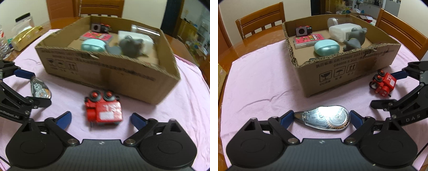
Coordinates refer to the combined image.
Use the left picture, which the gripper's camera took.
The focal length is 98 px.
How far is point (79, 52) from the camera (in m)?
0.123
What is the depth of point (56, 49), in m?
0.129
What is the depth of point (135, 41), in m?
0.151
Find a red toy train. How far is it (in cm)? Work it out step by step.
Position in the image: (104, 109)
Opposite edges: (84, 105), (121, 108)
Apparent span = sqrt((121 - 84)^2 + (108 - 105)^2) = 37 px
Physical span ≈ 5.1 cm
Depth = focal length * physical span / apparent span = 98 * 5.1 / 37 = 13.5 cm
